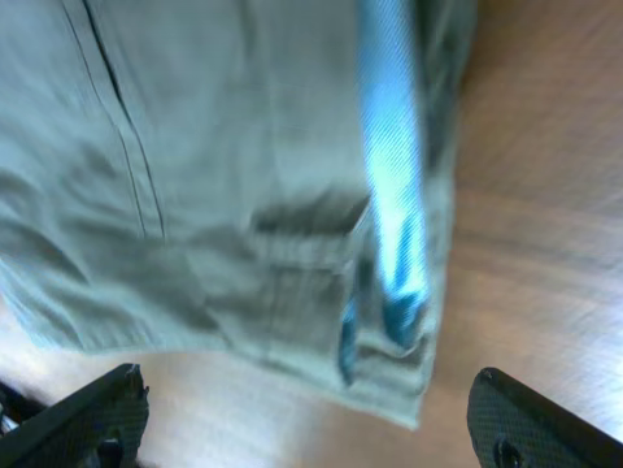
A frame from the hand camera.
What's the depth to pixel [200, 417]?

31.6 centimeters from the camera.

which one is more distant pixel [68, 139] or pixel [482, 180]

It's pixel [68, 139].

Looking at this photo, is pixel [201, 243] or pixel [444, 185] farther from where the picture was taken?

That would be pixel [201, 243].

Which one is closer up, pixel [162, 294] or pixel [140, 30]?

Pixel [140, 30] is closer to the camera.

